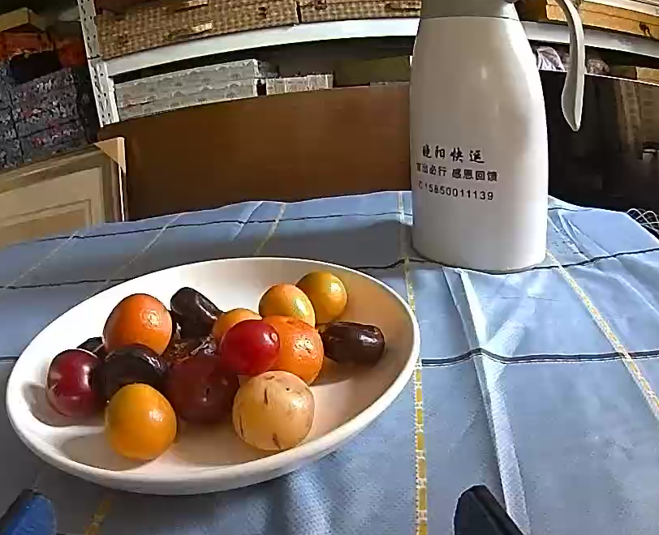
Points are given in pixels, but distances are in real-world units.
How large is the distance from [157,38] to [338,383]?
1.188m

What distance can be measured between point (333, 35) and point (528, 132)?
899mm

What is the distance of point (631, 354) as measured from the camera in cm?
30.7

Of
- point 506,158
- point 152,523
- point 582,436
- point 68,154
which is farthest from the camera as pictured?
point 68,154

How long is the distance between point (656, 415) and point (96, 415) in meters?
0.337

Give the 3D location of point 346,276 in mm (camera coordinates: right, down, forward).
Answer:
(13, 6, 381)

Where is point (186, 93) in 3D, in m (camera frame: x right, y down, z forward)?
(-0.368, -0.483, 1.262)

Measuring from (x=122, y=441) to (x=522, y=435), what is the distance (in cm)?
20.9

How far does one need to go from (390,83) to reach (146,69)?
65.7 centimetres

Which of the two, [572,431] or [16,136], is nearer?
[572,431]

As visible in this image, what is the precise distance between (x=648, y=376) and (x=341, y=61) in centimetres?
121.2

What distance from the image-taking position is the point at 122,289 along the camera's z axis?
381mm

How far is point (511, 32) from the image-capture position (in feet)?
1.312

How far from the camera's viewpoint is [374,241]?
54.3cm

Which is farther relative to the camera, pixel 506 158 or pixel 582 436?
pixel 506 158

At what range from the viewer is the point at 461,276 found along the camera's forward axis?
0.432 m

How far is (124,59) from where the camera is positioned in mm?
1200

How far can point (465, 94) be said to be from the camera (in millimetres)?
418

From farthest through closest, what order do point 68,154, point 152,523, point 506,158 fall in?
point 68,154, point 506,158, point 152,523

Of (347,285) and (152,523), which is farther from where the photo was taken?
(347,285)

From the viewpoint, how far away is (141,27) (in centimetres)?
114.9

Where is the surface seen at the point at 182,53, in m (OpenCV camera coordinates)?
(-0.361, -0.577, 1.190)

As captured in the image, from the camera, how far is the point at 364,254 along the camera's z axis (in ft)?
1.672
